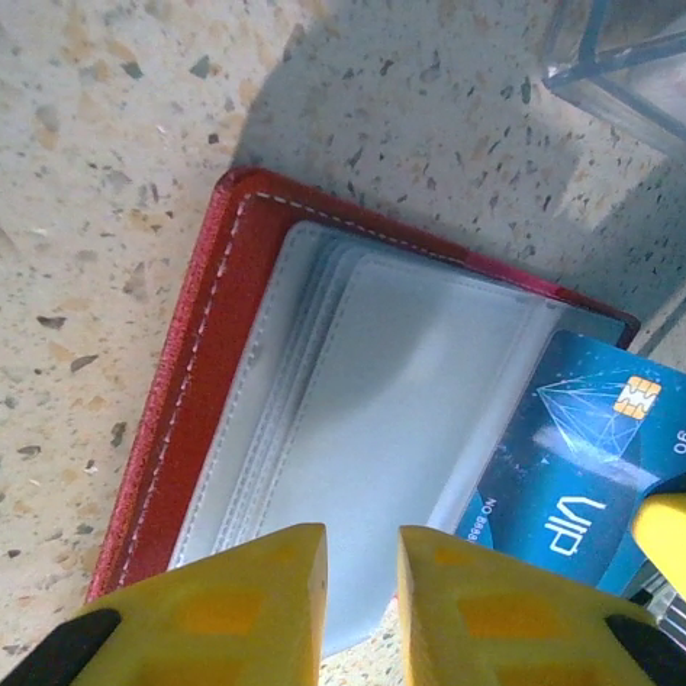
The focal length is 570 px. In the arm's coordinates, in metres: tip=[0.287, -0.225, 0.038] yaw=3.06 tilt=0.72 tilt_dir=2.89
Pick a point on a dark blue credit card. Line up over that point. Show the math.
Dark blue credit card: at (614, 450)
Going straight down, the gripper lands at: (295, 487)
Offset right in the image ~ 0.089 m
Offset up in the image ~ -0.029 m (measured in the arm's xy plane; from this camera angle, the point appears above the landing spot)
Image right, in the arm's axes = (cos(yaw), sin(yaw)) = (cos(3.06), sin(3.06)) = (-0.997, 0.082)
Image up, in the arm's axes = (-sin(yaw), cos(yaw)) = (-0.082, -0.997)
Move = offset right * image right + offset up * image up = 0.089 * (-0.997, 0.082) + (-0.029) * (-0.082, -0.997) = (-0.086, 0.036) m
New position = tip + move = (0.287, -0.225) + (-0.086, 0.036) = (0.201, -0.189) m
Distance to move = sqrt((-0.086)**2 + 0.036**2) = 0.093 m
Lined up before the move (within 0.02 m)? 0.093 >= 0.02, so no
